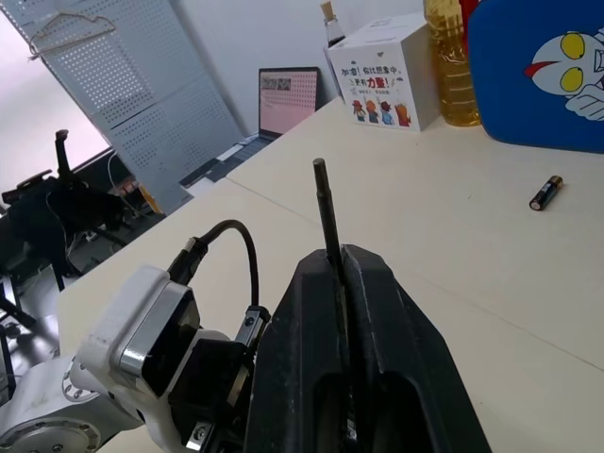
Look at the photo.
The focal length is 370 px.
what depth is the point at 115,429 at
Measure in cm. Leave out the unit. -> 25.7
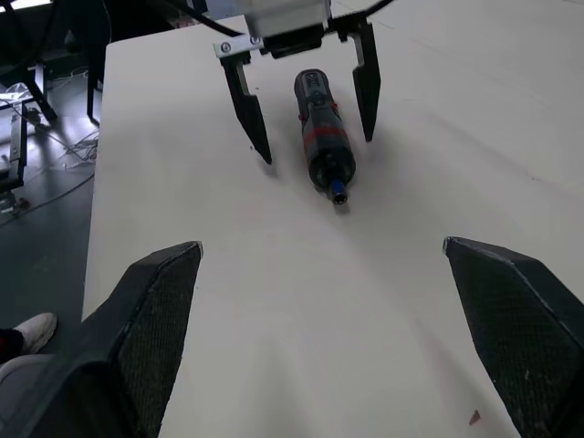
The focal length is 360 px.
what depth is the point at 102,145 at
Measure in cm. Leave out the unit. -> 36.9
